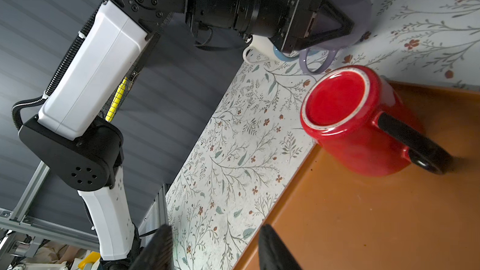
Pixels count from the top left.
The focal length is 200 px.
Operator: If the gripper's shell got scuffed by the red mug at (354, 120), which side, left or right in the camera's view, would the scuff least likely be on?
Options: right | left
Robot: left
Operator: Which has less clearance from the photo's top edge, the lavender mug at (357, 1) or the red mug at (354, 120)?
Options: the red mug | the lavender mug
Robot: the lavender mug
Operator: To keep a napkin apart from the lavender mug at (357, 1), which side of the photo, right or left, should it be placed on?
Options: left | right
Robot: left
